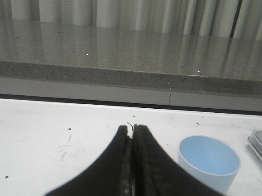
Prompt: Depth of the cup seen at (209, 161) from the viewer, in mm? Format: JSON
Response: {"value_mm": 318}

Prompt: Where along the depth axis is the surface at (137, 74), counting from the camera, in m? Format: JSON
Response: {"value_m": 0.515}

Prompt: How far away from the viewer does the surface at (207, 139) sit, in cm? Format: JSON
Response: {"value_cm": 31.5}

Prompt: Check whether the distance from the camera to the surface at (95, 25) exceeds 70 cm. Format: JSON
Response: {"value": true}

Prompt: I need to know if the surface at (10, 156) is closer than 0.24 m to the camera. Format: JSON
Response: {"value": false}

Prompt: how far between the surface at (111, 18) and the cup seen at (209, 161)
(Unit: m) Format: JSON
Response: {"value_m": 0.925}

